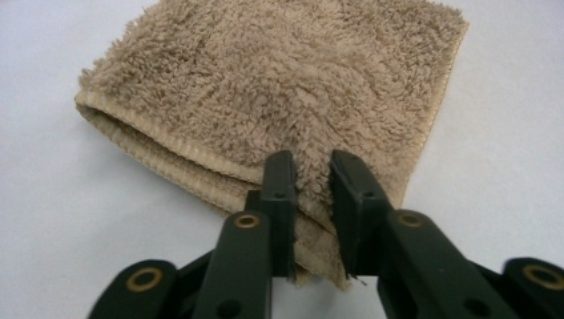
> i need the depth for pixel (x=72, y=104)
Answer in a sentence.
Relative to the camera, pixel (x=72, y=104) sits at a depth of 11.8 centimetres.
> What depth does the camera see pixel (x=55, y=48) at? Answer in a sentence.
Pixel (x=55, y=48) sits 12.8 centimetres from the camera.
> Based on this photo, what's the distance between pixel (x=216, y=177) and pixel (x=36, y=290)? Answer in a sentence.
From pixel (x=216, y=177) to pixel (x=36, y=290) it is 6.6 centimetres.
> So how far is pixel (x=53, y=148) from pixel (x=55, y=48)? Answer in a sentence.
The vector from pixel (x=53, y=148) to pixel (x=55, y=48) has a length of 5.1 centimetres.
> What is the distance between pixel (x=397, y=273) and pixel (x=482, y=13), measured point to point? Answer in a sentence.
Pixel (x=482, y=13) lies at a distance from pixel (x=397, y=273) of about 19.6 centimetres.
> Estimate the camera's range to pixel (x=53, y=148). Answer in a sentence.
The camera sees pixel (x=53, y=148) at a depth of 10.9 centimetres.
